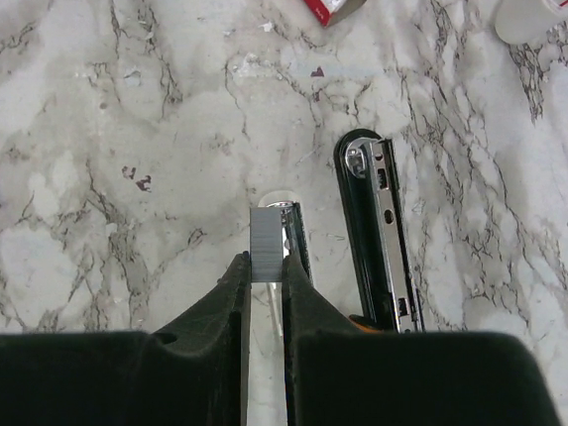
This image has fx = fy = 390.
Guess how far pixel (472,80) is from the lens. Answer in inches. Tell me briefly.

Approximately 11.2 in.

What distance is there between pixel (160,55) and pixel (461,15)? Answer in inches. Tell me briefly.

approx 8.7 in

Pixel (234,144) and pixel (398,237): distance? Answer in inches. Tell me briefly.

Straight line: 4.7 in.

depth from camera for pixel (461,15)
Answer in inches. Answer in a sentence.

It's 11.3 in away.

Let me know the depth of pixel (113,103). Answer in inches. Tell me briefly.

9.5 in.

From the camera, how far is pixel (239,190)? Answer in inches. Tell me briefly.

9.9 in or so.

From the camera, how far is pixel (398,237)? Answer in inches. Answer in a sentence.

Pixel (398,237) sits about 9.4 in away.

